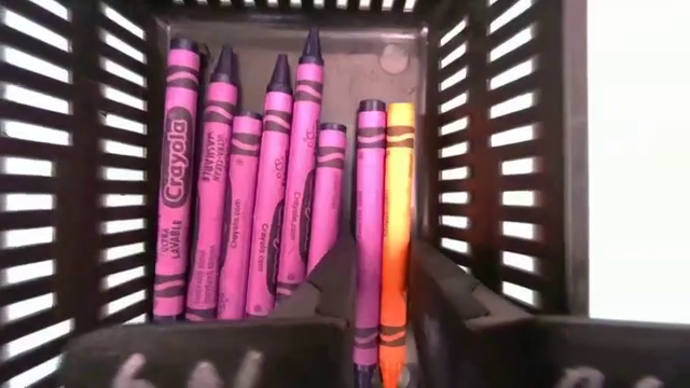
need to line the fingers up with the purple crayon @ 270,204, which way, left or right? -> left
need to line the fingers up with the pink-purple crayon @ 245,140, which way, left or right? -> left
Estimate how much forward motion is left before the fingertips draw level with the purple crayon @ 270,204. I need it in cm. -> 0.7
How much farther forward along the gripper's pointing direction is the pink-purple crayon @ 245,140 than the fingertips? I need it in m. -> 0.016
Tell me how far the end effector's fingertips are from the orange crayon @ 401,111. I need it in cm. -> 4.5
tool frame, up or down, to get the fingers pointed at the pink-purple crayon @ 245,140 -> up
